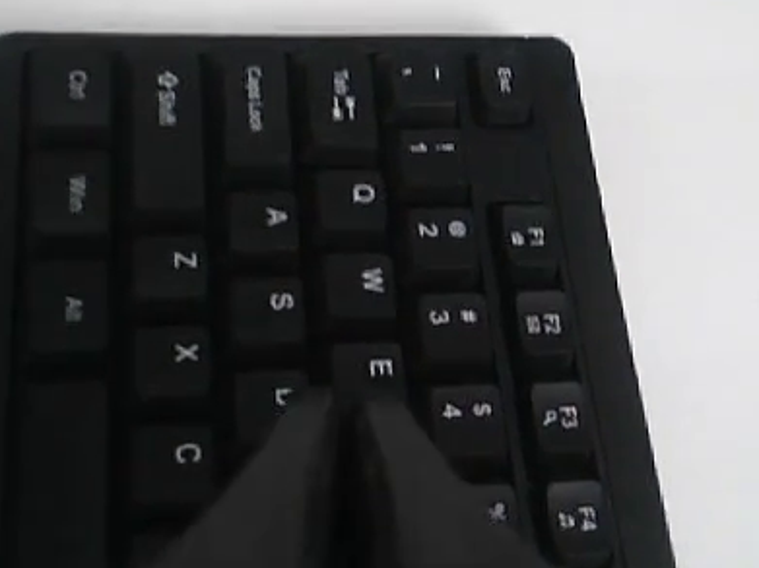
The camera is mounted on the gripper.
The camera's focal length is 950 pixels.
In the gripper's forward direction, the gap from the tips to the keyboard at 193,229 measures 8.4 centimetres.
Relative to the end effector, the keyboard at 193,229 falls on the left.
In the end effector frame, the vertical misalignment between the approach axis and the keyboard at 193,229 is 0.7 centimetres up.
